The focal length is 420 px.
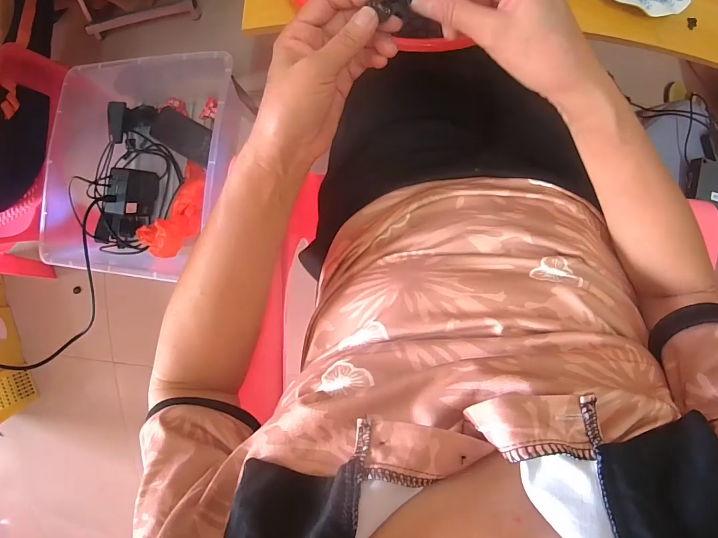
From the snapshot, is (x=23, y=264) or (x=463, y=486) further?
(x=23, y=264)

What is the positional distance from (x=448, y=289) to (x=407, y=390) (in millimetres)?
80

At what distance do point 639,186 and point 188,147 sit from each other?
1.901 ft

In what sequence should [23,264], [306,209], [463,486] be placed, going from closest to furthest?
[463,486] → [306,209] → [23,264]

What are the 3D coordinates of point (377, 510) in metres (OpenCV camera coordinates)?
(0.006, 0.113, 0.171)

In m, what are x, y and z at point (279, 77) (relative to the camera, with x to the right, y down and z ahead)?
(-0.054, -0.123, 0.247)

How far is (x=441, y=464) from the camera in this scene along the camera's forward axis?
184 millimetres

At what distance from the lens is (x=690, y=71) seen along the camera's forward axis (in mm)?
744

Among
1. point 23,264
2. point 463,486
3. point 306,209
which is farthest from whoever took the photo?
point 23,264

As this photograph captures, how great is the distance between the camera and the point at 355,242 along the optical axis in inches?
14.06

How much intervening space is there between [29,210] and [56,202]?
0.339 ft

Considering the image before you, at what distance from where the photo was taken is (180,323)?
295 mm

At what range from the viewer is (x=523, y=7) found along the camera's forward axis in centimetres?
18.5

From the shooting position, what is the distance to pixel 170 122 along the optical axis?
1.882ft

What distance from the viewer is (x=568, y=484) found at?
151 mm

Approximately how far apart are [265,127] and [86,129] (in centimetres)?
50.7

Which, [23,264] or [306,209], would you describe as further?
[23,264]

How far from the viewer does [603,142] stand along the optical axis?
0.219 metres

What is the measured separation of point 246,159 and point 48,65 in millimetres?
547

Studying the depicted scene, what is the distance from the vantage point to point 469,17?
20.3 cm

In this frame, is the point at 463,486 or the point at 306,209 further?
the point at 306,209

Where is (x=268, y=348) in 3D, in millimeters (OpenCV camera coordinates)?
(-81, 71, 359)

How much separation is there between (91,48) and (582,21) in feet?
3.619
